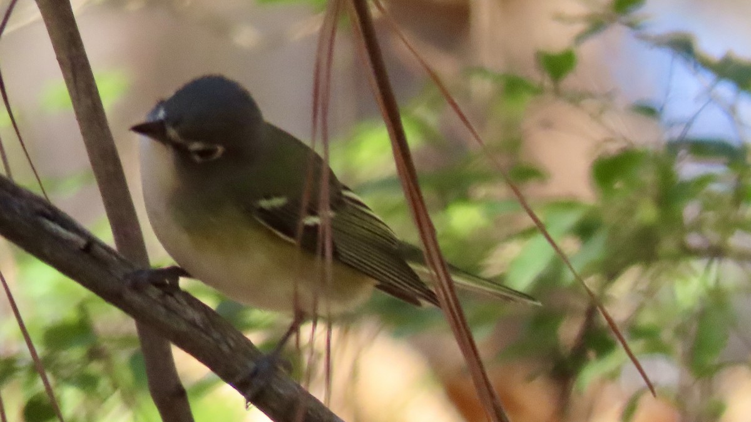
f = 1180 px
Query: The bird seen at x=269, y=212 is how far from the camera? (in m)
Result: Approx. 0.306 m
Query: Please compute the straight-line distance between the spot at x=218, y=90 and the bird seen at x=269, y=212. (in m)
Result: Approx. 0.035 m
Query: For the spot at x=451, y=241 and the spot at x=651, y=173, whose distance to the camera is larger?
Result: The spot at x=451, y=241
